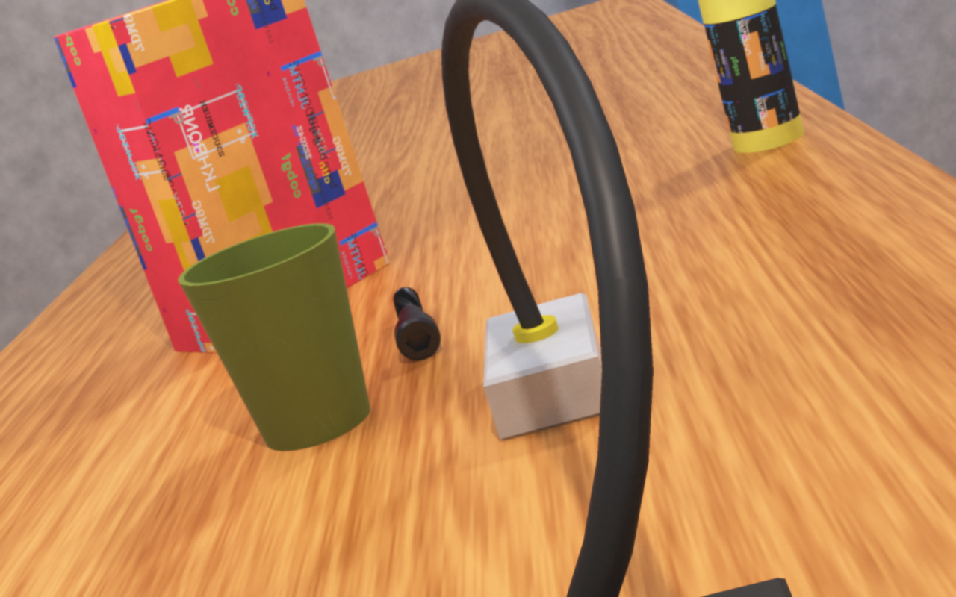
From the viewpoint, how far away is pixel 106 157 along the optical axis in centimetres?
83.5

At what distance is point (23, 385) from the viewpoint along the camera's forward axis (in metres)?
0.913

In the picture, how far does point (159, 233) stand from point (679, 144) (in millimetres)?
417

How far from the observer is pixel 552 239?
872 mm

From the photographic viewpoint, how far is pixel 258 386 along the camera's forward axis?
0.631 meters

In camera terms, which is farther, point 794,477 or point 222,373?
point 222,373

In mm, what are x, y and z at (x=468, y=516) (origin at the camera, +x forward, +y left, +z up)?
(522, 4, -87)

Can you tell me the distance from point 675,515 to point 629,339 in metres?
0.214

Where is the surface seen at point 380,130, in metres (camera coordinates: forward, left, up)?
(1.534, 0.115, 0.197)

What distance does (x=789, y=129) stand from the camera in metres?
0.928

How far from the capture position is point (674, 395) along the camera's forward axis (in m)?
0.574

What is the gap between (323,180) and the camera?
35.09 inches

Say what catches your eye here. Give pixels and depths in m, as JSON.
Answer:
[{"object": "box", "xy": [218, 137], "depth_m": 0.829}]

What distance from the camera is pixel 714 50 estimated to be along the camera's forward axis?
3.033 ft

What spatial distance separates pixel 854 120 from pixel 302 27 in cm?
39.7

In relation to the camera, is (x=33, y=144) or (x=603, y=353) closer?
(x=603, y=353)

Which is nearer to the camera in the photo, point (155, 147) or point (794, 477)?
point (794, 477)

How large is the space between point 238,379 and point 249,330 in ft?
0.108
